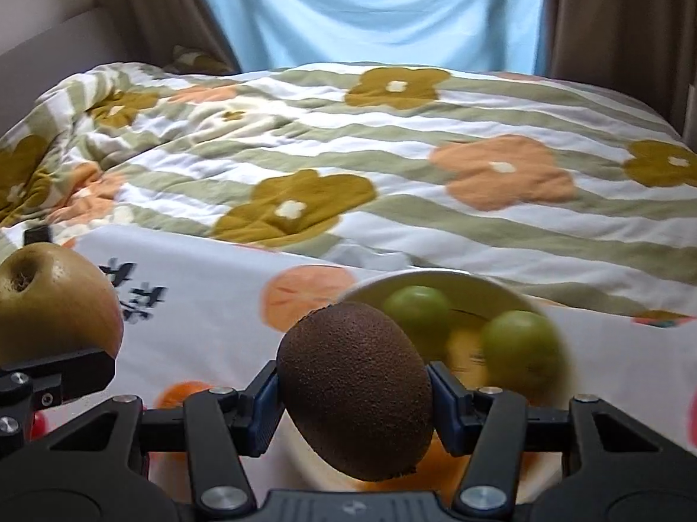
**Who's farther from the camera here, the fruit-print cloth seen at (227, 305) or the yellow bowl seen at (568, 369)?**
the fruit-print cloth

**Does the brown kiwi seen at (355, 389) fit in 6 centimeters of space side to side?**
yes

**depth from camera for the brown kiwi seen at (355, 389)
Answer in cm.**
roughly 11.5 centimeters

